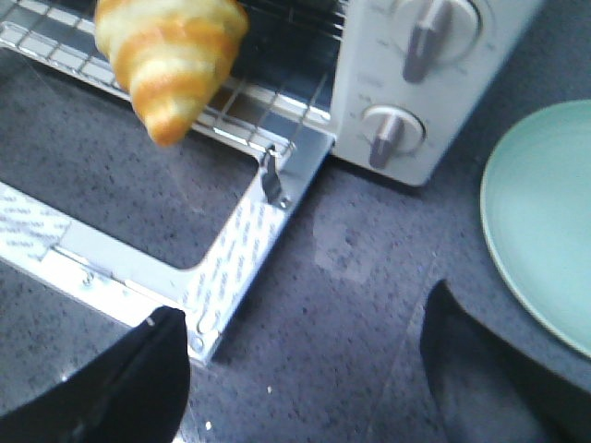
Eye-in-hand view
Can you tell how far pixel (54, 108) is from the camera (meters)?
0.348m
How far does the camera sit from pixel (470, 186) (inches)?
12.9in
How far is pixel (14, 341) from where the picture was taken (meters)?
0.276m
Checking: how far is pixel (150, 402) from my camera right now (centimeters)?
9.2cm
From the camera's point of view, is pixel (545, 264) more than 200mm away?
Yep
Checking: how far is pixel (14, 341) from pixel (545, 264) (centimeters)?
33.5cm
